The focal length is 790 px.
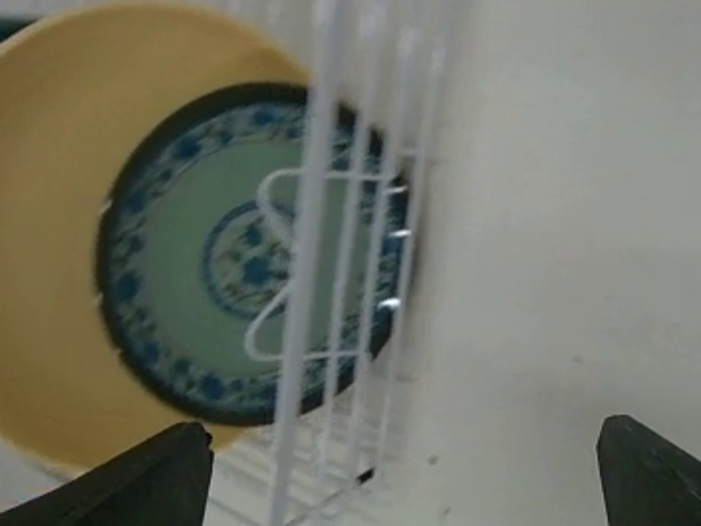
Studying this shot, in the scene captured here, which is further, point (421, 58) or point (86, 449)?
point (421, 58)

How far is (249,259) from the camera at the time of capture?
347mm

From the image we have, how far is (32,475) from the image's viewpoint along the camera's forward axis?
0.640 meters

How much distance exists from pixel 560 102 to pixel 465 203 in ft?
0.210

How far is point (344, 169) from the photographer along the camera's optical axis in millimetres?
354

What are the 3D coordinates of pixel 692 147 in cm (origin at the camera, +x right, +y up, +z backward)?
(13.4, 4.6, -30.2)

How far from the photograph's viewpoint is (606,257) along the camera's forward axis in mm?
326

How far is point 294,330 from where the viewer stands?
1.082 feet

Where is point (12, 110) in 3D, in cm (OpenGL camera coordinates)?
(-11.9, 5.4, -29.8)

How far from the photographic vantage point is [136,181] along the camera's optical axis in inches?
12.21

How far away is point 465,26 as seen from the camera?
0.365 metres

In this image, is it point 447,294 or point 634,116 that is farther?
point 447,294

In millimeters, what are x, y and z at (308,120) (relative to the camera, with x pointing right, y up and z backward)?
(-16, 59, -336)

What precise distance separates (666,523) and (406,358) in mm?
297

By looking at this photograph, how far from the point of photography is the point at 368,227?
37.1cm

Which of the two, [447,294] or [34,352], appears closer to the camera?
[34,352]

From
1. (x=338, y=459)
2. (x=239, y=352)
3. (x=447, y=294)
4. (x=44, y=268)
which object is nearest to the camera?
(x=44, y=268)

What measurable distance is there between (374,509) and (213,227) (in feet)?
0.596

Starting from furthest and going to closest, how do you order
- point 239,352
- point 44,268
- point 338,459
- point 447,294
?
point 338,459 → point 447,294 → point 239,352 → point 44,268

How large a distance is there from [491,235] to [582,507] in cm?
13.1

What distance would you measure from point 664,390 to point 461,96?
16.1 centimetres

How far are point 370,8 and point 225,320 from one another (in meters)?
0.172

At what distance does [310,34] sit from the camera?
427mm
